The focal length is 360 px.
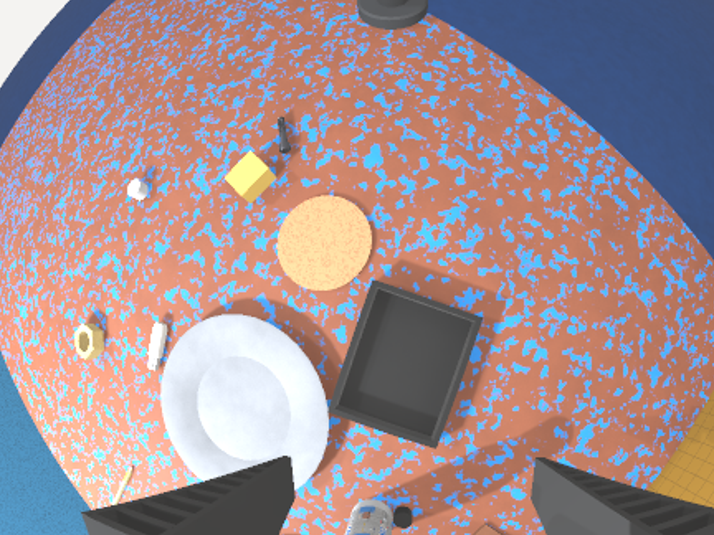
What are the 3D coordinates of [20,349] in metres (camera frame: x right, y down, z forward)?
(-0.560, 0.106, 0.406)

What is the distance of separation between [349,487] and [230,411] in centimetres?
14.1

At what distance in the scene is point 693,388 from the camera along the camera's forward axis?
266mm

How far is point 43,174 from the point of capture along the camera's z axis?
450 millimetres

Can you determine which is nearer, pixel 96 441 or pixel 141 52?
pixel 96 441

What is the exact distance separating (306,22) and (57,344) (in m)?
0.550

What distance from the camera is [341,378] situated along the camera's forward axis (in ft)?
1.009

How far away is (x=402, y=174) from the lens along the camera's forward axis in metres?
0.352

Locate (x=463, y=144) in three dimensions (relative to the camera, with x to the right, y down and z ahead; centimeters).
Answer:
(10.6, -13.0, 34.9)

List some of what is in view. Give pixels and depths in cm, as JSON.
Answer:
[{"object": "plate", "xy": [243, 398], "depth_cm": 33.4}, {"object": "coaster", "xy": [324, 243], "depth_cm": 34.7}, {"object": "block", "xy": [250, 177], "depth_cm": 34.8}, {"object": "tray", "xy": [404, 364], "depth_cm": 31.9}, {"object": "cap", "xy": [402, 517], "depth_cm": 28.4}]

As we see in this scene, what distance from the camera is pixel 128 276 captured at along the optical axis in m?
0.383

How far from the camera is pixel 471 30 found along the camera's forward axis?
1.427 metres

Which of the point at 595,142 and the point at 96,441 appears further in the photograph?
the point at 96,441

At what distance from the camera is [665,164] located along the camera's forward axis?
119.4 cm

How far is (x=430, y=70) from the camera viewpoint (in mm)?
370

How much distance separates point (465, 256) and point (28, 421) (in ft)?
2.938

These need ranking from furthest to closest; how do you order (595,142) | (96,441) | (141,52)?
1. (141,52)
2. (96,441)
3. (595,142)

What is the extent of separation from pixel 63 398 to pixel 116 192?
11.49 inches
